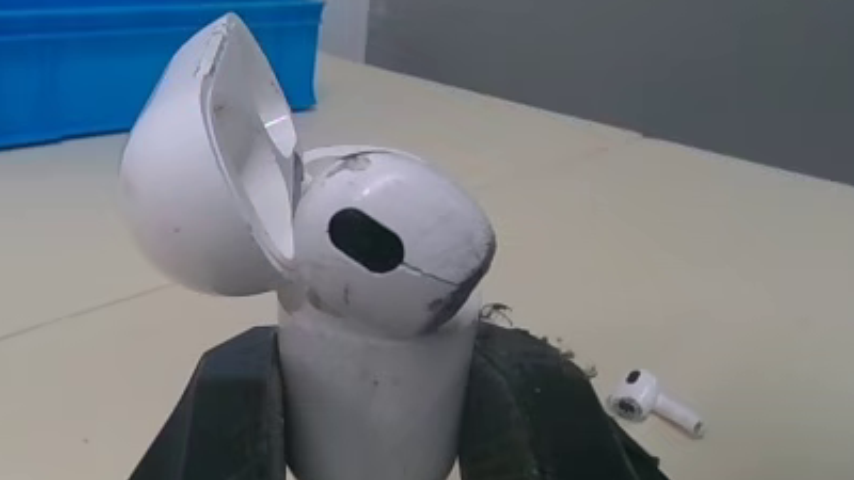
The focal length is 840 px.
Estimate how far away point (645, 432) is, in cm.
27.0
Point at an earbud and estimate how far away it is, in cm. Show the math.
Pixel: (635, 400)
Edge pixels: (617, 386), (703, 429)
Span in the image = sqrt((703 - 617)^2 + (429 - 386)^2) = 96 px
Physical span: about 3.0 cm
Distance = focal length * physical span / span in the image = 840 * 3.0 / 96 = 26.2 cm
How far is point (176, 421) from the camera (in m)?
0.074
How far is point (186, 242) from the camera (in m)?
0.077
